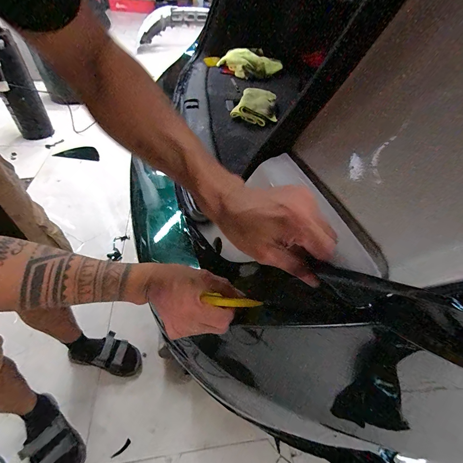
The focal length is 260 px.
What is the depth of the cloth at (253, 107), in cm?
81.4
